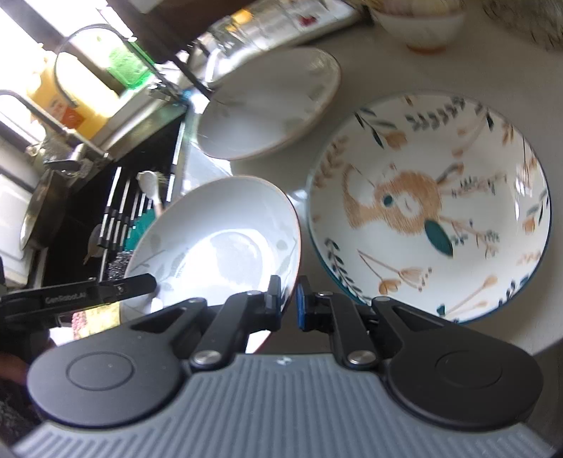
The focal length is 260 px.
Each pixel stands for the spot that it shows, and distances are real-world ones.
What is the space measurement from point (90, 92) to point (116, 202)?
1.144 ft

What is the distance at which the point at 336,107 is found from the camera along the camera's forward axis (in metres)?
0.260

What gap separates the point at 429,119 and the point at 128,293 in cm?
29.3

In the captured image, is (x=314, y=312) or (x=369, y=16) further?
(x=369, y=16)

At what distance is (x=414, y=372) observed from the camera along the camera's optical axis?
0.046 meters

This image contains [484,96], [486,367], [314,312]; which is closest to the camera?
[486,367]

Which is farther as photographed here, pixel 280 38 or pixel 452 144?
pixel 280 38

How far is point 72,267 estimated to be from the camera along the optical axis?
2.169ft

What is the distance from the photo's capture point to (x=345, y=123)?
0.646 ft

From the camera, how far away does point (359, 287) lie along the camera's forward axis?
6.51 inches

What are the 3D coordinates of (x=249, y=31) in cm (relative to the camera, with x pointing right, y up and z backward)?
(-5.6, 33.6, -35.3)

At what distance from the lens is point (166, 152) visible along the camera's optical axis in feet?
1.609

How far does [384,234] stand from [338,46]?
0.966 feet

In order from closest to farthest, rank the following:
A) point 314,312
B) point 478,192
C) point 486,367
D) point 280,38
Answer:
point 486,367, point 314,312, point 478,192, point 280,38

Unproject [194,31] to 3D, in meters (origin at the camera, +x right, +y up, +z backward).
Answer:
(-0.149, 0.332, -0.332)

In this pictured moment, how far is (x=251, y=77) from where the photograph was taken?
1.045 ft

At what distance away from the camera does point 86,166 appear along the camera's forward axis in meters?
0.539

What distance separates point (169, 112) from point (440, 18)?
491 mm

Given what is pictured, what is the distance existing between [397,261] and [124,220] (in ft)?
1.749

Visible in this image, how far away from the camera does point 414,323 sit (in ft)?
0.238

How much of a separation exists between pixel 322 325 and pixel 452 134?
0.587 feet

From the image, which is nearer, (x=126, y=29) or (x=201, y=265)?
(x=201, y=265)

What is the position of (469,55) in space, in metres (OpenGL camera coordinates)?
(0.232, 0.209, -0.204)
